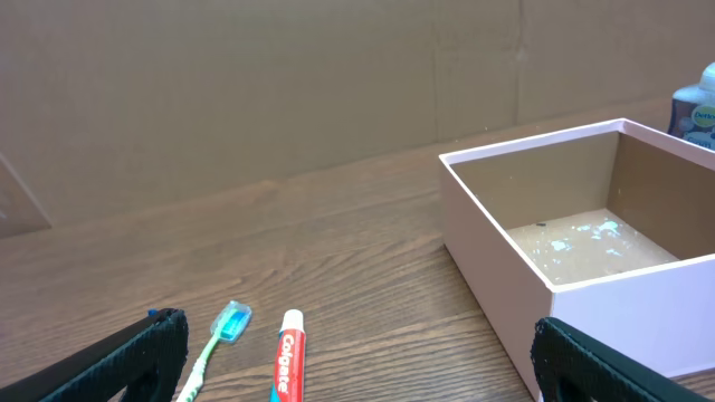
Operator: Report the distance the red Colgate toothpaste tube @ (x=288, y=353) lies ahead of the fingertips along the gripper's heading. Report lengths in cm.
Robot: 12.6 centimetres
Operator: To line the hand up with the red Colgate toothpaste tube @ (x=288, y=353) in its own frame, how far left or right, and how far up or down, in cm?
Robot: 5.4 centimetres left and 15.3 centimetres down
